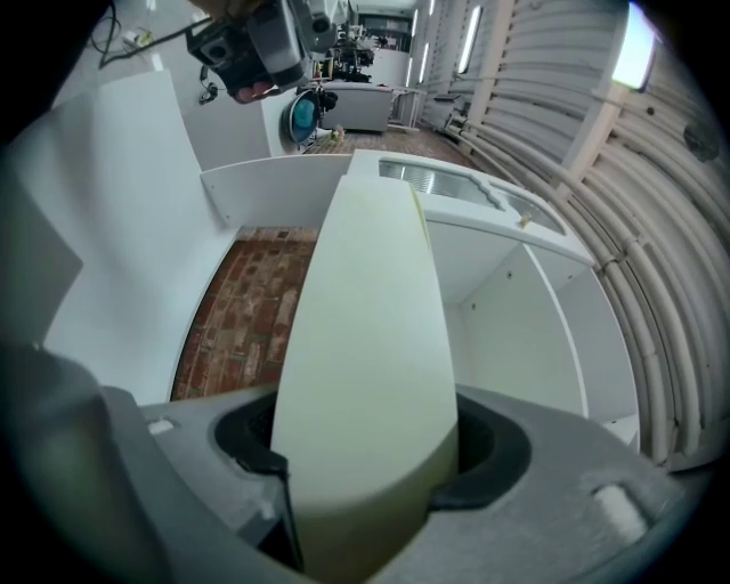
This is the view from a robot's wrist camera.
distance from camera to the surface at (x=227, y=229)?
A: 33.3 cm B: 57.6 cm
Answer: B
distance from camera to the surface at (x=376, y=291)?
A: 5.5 cm B: 9.3 cm
Answer: B
distance from camera to the surface at (x=361, y=130)?
A: 810.9 cm B: 405.1 cm C: 101.1 cm D: 202.4 cm
Answer: D
distance from camera to the surface at (x=300, y=168)?
A: 12.4 cm B: 23.1 cm C: 43.1 cm
Answer: C
distance from camera to the surface at (x=429, y=390)?
A: 6.9 cm B: 4.1 cm
Answer: A
distance from camera to the surface at (x=391, y=217)?
A: 2.9 cm B: 23.2 cm C: 11.7 cm D: 5.9 cm
Answer: C
